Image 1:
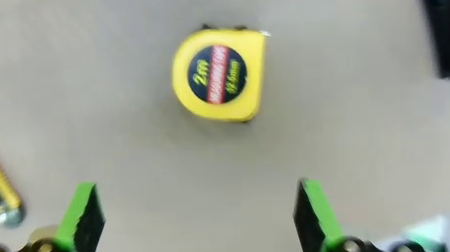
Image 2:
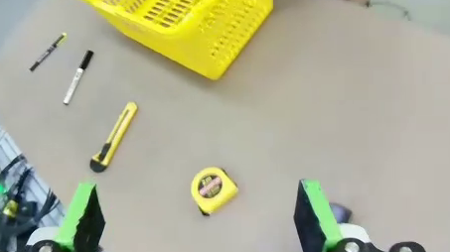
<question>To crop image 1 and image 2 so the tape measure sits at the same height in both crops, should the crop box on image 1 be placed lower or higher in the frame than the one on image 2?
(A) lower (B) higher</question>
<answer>B</answer>
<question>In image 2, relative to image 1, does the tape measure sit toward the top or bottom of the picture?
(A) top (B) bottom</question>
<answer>B</answer>
